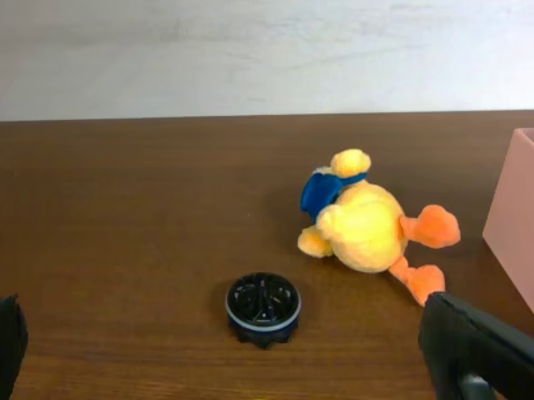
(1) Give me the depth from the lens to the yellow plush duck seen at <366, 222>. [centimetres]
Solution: Approximately 30.6 cm.
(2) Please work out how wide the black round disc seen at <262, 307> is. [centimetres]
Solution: roughly 5.0 cm
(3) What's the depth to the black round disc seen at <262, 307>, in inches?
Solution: About 11.2 in from the camera.
